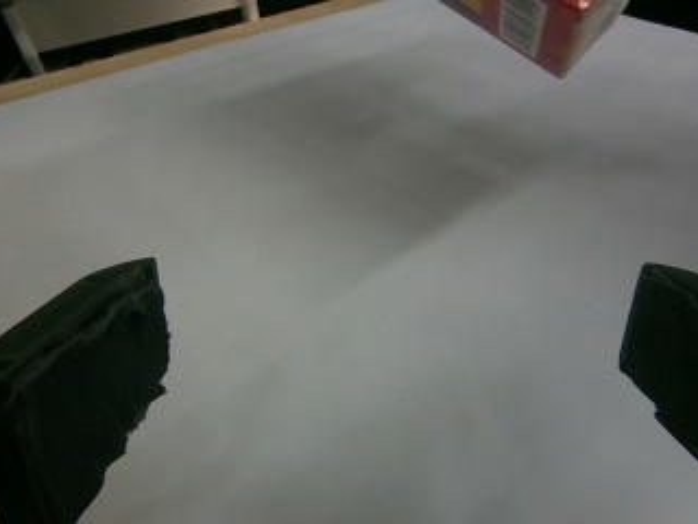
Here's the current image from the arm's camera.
Find the distance between pixel 343,260 and the camera. (in inches) Number only. 9.3
Which is the more faraway one, pixel 662,439 or pixel 306,232? pixel 306,232
Could you figure out which of pixel 166,145 and the white table at 345,219 is farther away? pixel 166,145
Range to pixel 275,125? (in inches) Number only. 13.3
In the actual world, pixel 480,208 is how far from the white table at 345,219? (in inches) Number only. 3.0
